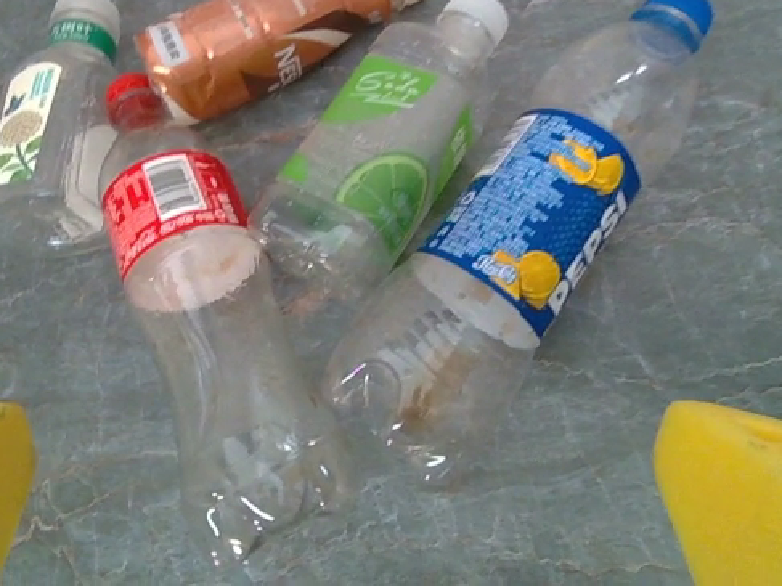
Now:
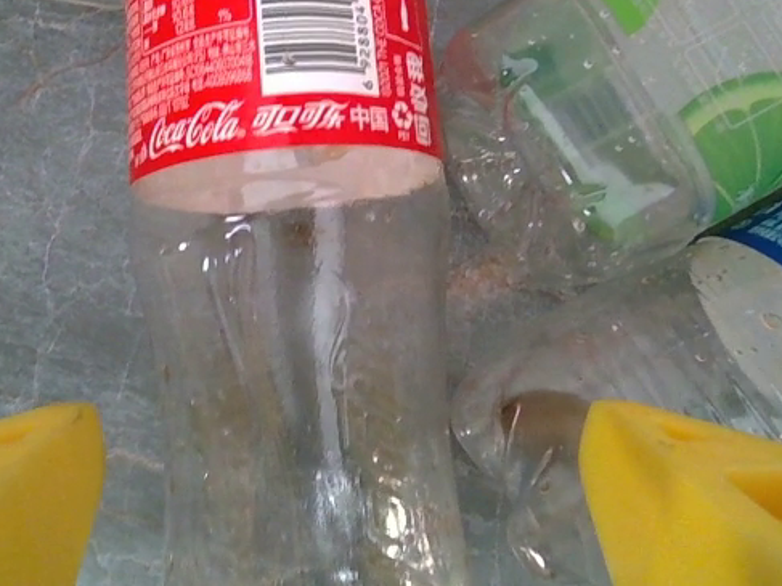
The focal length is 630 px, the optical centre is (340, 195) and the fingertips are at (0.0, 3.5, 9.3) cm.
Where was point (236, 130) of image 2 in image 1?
[154, 236]
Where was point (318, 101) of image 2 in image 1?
[182, 216]
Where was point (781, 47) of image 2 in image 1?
[360, 152]
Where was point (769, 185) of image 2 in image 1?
[392, 202]
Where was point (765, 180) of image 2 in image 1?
[385, 200]
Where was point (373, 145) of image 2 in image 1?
[208, 224]
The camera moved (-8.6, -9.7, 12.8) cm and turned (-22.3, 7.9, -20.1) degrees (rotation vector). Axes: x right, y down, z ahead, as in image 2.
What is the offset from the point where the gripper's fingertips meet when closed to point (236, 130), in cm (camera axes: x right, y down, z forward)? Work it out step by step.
Match in image 1: (154, 236)
Lens distortion: small
Corrected for the turn = (154, 236) rotated by (22.3, -7.9, 20.1) degrees = (81, -111)
Parallax in y = -111 - 130 = -241 px
Pixels from centre = -111 - 195 = -306 px
Depth = (focal length × move down - pixels from centre × move ahead) / parallax = (630 × (-9.7) - (-306) × 12.8) / (-241) = (-6111 - (-3916.8)) / (-241) = -2194.2 / (-241) = 9.1 cm
Right of the camera = (x - centre x) × depth / focal length = (236 - 340) × 9.1 / 630 = -1.5 cm
Down from the camera = (y - centre y) × depth / focal length = (130 - 195) × 9.1 / 630 = -0.9 cm
Offset = (right, down, depth) - fingertips = (-1.5, -0.9, 9.1) - (0.0, 3.5, 9.3) = (-1.5, -4.4, -0.2) cm
Between the fingers? no
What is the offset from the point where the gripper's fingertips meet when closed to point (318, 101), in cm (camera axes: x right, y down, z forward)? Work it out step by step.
Match in image 1: (182, 216)
Lens distortion: small
Corrected for the turn = (182, 216) rotated by (22.3, -7.9, 20.1) degrees = (118, -122)
Parallax in y = -122 - 101 = -223 px
Pixels from centre = -122 - 195 = -317 px
Depth = (focal length × move down - pixels from centre × move ahead) / parallax = (630 × (-9.7) - (-317) × 12.8) / (-223) = (-6111 - (-4057.6)) / (-223) = -2053.4 / (-223) = 9.2 cm
Right of the camera = (x - centre x) × depth / focal length = (318 - 340) × 9.2 / 630 = -0.3 cm
Down from the camera = (y - centre y) × depth / focal length = (101 - 195) × 9.2 / 630 = -1.4 cm
Offset = (right, down, depth) - fingertips = (-0.3, -1.4, 9.2) - (0.0, 3.5, 9.3) = (-0.3, -4.9, -0.1) cm
Between the fingers? no
